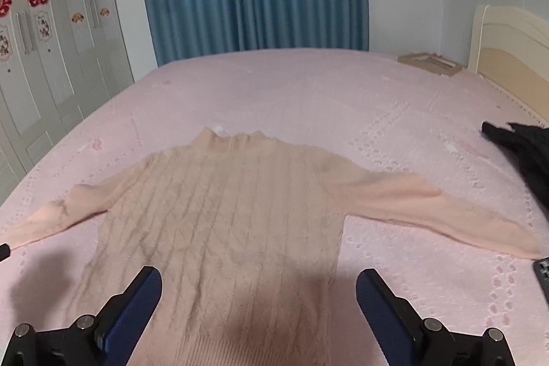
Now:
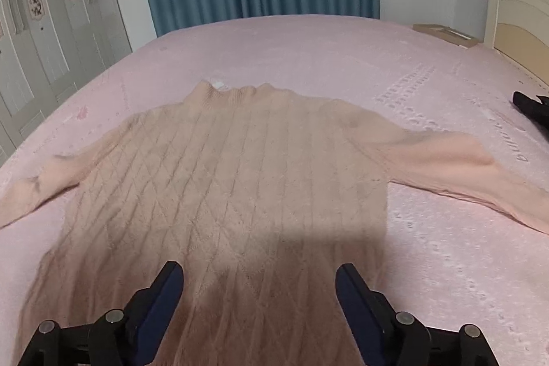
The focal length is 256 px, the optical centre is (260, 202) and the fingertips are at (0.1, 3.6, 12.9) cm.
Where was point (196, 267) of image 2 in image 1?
[209, 274]
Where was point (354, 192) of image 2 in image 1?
[318, 223]
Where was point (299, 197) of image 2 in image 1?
[279, 227]
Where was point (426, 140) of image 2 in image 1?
[381, 181]
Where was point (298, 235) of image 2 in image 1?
[276, 254]
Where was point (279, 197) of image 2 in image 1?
[264, 226]
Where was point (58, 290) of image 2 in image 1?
[100, 292]
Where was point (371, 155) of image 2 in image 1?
[335, 195]
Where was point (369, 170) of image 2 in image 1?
[331, 206]
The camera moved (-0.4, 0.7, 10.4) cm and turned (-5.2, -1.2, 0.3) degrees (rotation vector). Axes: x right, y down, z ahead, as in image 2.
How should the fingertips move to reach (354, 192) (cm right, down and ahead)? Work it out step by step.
In image 1: (318, 223)
Lens distortion: too large to triangulate
Estimated depth: about 23.1 cm
Right of the camera: about 8.9 cm
Down from the camera: about -0.9 cm
From the fingertips = (right, down, depth) - fingertips = (8.9, -0.9, 23.1) - (0.1, 3.6, 12.9) = (8.8, -4.5, 10.2) cm
Between the fingers? no
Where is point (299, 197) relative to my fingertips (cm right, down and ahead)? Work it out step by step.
In image 1: (279, 227)
Lens distortion: small
With the camera's turn undone = (279, 227) rotated by (5.2, 1.2, -0.3) degrees = (284, 204)
Parallax in x = 284 - 299 = -15 px
Pixels from centre = 284 - 260 = 24 px
Depth = (focal length * move right - pixels from centre * move ahead) / parallax = (256 * (-0.4) - 24 * 10.4) / (-15) = (-102.4 - 249.6) / (-15) = -352 / (-15) = 23.5 cm
Right of the camera = (x - centre x) * depth / focal length = (299 - 260) * 23.5 / 256 = 3.6 cm
Down from the camera = (y - centre y) * depth / focal length = (197 - 202) * 23.5 / 256 = -0.5 cm
From the fingertips = (right, down, depth) - fingertips = (3.6, -0.5, 23.5) - (0.1, 3.6, 12.9) = (3.5, -4.1, 10.6) cm
Between the fingers? no
